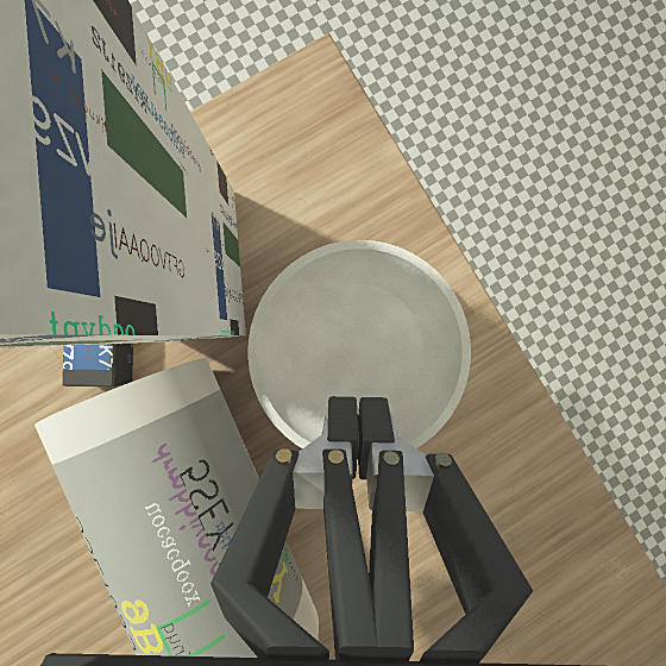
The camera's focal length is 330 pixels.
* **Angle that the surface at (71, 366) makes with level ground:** 0°
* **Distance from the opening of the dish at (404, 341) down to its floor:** 1.6 centimeters
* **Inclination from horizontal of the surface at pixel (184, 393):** 57°
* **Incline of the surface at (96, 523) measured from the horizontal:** 21°
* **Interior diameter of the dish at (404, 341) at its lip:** 9.5 centimeters
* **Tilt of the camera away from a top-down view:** 3°
